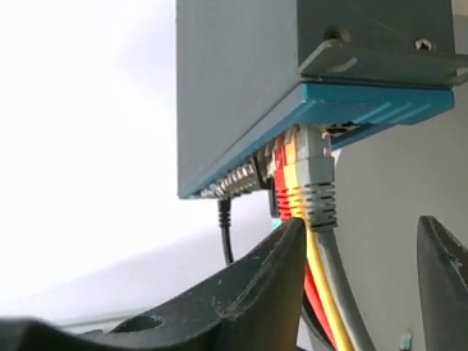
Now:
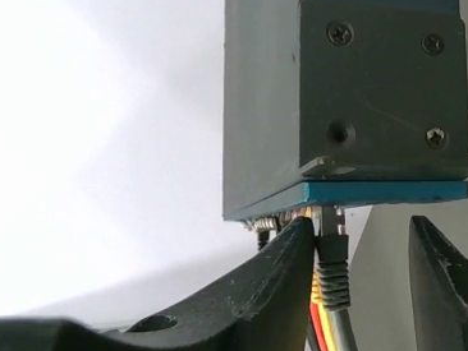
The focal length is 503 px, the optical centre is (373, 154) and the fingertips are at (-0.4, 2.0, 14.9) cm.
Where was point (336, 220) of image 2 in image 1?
[321, 144]
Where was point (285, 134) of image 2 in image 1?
[277, 45]
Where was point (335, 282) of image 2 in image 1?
[322, 203]
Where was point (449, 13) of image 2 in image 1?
out of view
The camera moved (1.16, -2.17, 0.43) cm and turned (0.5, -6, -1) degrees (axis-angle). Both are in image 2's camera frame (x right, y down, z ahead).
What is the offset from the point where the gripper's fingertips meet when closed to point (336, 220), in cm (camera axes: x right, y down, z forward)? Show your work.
In image 1: (321, 144)
Lens distortion: small
Without the rotation = (321, 144) rotated by (-0.5, 6, 1) degrees = (374, 148)
Parallax in y = 148 - 220 = -72 px
Pixels from centre = 148 - 154 = -6 px
Depth = (focal length * move down - pixels from centre * move ahead) / parallax = (503 * (-2.17) - (-6) * 0.43) / (-72) = (-1091.51 - (-2.58)) / (-72) = -1088.93 / (-72) = 15.1 cm
Right of the camera = (x - centre x) * depth / focal length = (336 - 373) * 15.1 / 503 = -1.1 cm
Down from the camera = (y - centre y) * depth / focal length = (220 - 154) * 15.1 / 503 = 2.0 cm
Offset = (right, down, depth) - fingertips = (-1.1, 2.0, 15.1) - (-0.4, 2.0, 14.9) = (-0.7, 0.0, 0.2) cm
Is that point where the fingertips would close? yes
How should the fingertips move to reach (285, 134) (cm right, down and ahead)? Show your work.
In image 1: (277, 45)
Lens distortion: small
Without the rotation = (277, 45) rotated by (-0.5, 6, 1) degrees = (333, 50)
Parallax in y = 50 - 134 = -84 px
Pixels from centre = 50 - 154 = -104 px
Depth = (focal length * move down - pixels from centre * move ahead) / parallax = (503 * (-2.17) - (-104) * 0.43) / (-84) = (-1091.51 - (-44.72)) / (-84) = -1046.79 / (-84) = 12.5 cm
Right of the camera = (x - centre x) * depth / focal length = (285 - 373) * 12.5 / 503 = -2.2 cm
Down from the camera = (y - centre y) * depth / focal length = (134 - 154) * 12.5 / 503 = -0.5 cm
Offset = (right, down, depth) - fingertips = (-2.2, -0.5, 12.5) - (-0.4, 2.0, 14.9) = (-1.8, -2.5, -2.4) cm
Is that point where the fingertips would close? no
